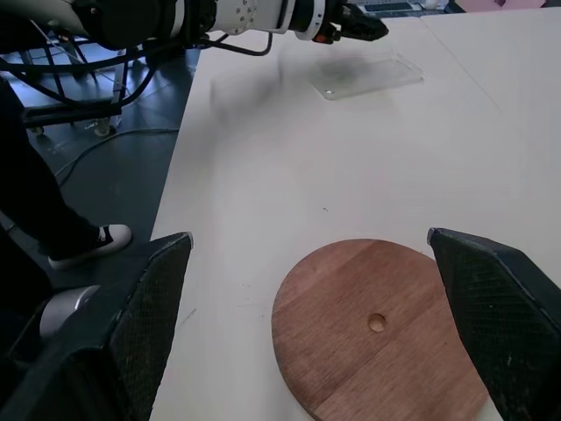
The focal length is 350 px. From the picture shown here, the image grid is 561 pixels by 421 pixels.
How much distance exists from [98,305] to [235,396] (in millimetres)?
177

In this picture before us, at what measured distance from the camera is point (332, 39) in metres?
0.440

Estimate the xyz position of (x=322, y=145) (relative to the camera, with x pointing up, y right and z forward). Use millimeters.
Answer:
(71, 50, 377)

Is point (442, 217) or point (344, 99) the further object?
point (344, 99)

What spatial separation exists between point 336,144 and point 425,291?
191 millimetres

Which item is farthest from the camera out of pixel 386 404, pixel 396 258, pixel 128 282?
pixel 396 258

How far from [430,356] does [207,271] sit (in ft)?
0.546

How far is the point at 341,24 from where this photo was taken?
42.7cm

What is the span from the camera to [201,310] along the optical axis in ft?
0.816

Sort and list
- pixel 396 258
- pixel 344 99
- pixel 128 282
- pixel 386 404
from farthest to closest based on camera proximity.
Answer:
pixel 344 99 > pixel 396 258 > pixel 386 404 > pixel 128 282

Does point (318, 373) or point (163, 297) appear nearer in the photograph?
point (163, 297)

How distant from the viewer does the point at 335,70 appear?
0.487m

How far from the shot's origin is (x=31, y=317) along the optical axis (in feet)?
1.214

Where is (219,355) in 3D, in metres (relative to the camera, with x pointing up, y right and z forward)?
(-0.096, -0.037, 0.227)

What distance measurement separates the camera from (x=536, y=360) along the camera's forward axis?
0.060 metres

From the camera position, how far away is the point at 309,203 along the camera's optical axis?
0.316 metres

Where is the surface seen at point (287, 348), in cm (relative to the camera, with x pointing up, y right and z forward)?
(-8.8, 0.7, 22.0)

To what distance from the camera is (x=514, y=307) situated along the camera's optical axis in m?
0.066

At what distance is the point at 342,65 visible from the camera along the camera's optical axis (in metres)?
0.496

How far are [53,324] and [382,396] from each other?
32.5cm

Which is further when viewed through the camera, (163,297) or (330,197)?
(330,197)

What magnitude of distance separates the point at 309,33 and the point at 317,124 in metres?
0.119

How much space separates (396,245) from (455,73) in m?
0.341
